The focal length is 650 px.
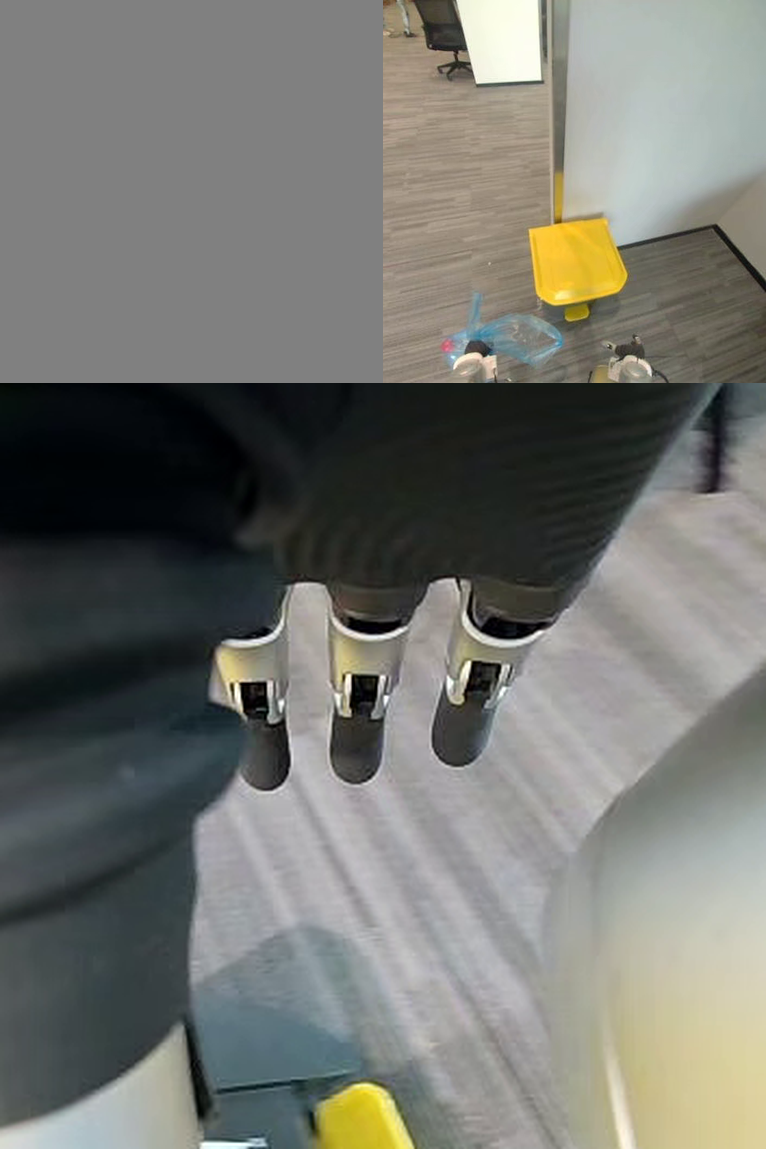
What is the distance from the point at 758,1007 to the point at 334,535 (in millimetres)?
97

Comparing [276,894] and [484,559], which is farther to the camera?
[276,894]

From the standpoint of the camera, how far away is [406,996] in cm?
61.8

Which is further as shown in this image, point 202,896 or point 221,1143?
point 202,896

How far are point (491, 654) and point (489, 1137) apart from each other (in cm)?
53.5

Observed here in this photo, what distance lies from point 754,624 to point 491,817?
0.918ft

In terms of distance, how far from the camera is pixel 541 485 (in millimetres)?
70

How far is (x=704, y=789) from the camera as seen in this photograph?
12.0 cm

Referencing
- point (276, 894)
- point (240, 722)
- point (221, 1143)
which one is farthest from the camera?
point (276, 894)

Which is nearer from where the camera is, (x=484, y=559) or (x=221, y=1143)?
(x=484, y=559)

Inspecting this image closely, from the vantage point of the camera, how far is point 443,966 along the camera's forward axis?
0.615 metres

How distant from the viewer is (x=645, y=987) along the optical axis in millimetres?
123

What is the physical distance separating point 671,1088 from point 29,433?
0.133 metres

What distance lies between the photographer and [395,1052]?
60.3 centimetres

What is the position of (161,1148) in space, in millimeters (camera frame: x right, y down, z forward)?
(-23, 40, 65)

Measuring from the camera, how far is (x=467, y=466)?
0.065 metres

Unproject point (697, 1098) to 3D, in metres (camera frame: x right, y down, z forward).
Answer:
(0.054, 0.057, 0.115)

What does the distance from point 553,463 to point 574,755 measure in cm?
59.2

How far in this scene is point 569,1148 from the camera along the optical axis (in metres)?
0.523

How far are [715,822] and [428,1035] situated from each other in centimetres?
53.7

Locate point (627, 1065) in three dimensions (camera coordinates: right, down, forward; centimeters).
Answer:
(4.6, 5.7, 12.5)

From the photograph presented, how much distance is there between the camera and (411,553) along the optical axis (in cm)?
7.9

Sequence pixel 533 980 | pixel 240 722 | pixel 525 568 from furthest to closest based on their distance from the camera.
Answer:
pixel 533 980, pixel 525 568, pixel 240 722
